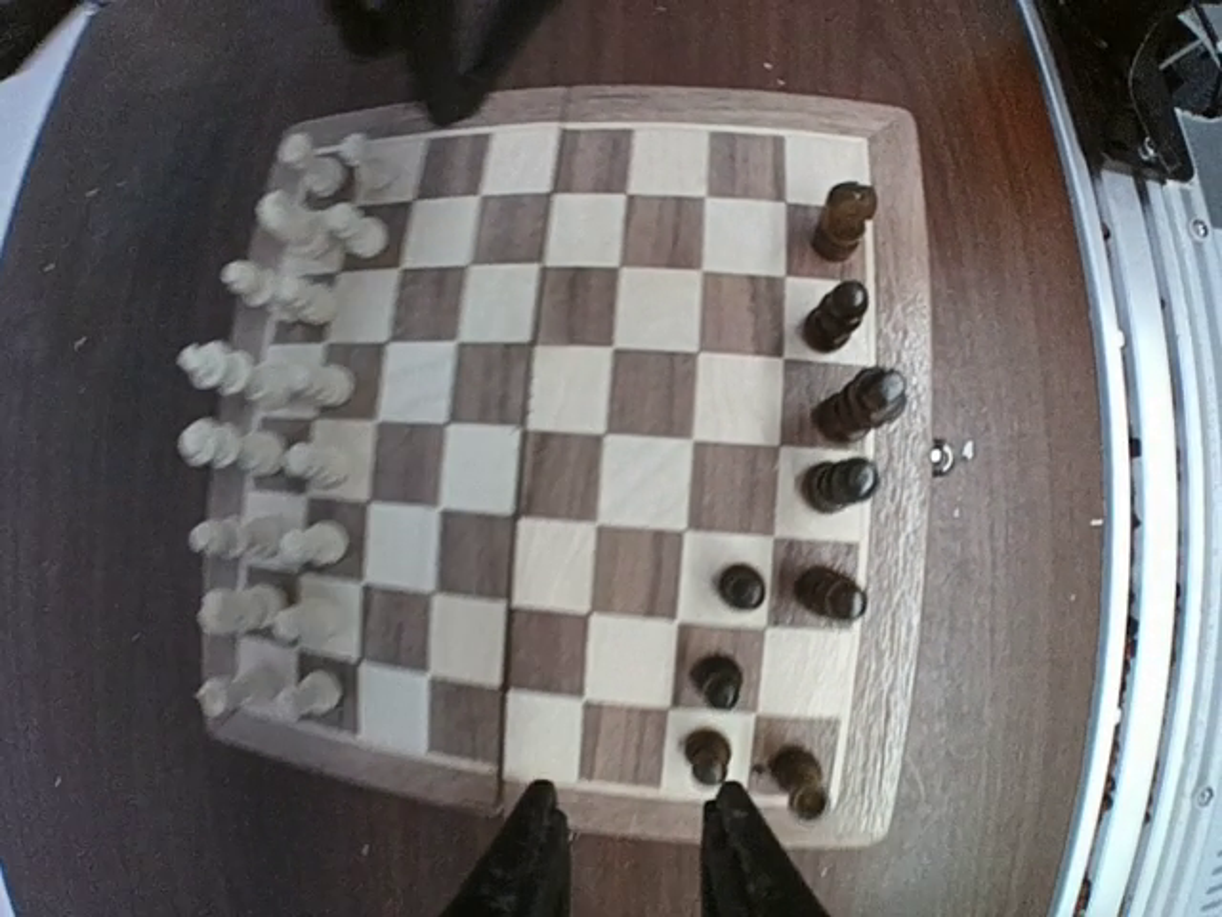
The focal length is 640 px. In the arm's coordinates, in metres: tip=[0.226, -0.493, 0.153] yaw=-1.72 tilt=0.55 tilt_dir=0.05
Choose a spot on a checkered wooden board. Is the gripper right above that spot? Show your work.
Checkered wooden board: at (575, 430)
Where the gripper would land: (678, 673)
Offset right in the image ≈ -0.036 m
Offset up in the image ≈ 0.083 m
Image right, in the arm's axes = (cos(yaw), sin(yaw)) = (cos(-1.72), sin(-1.72)) = (-0.149, -0.989)
Image up, in the arm's axes = (-sin(yaw), cos(yaw)) = (0.989, -0.149)
Move = offset right × image right + offset up × image up = -0.036 × (-0.149, -0.989) + 0.083 × (0.989, -0.149) = (0.087, 0.023) m
Target = tip + move = (0.226, -0.493) + (0.087, 0.023) = (0.313, -0.470) m
Distance to move = √(0.087² + 0.023²) = 0.090 m
Lined up (within 0.02 m)? 0.090 ≥ 0.02, so no
